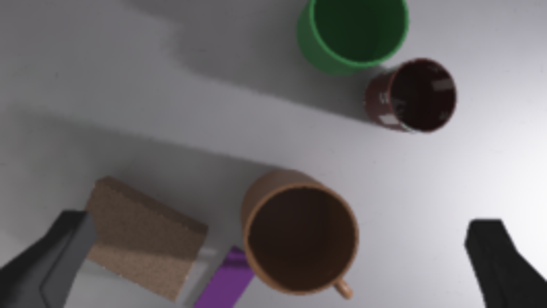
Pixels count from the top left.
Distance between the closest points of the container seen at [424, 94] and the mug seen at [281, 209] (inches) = 3.1
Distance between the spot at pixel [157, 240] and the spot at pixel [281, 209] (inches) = 4.9
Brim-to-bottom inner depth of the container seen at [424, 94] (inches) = 3.1
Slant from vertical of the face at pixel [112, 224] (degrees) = 90
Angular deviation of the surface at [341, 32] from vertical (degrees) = 90
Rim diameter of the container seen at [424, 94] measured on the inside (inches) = 2.4
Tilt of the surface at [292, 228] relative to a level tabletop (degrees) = 0
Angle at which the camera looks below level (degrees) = 84
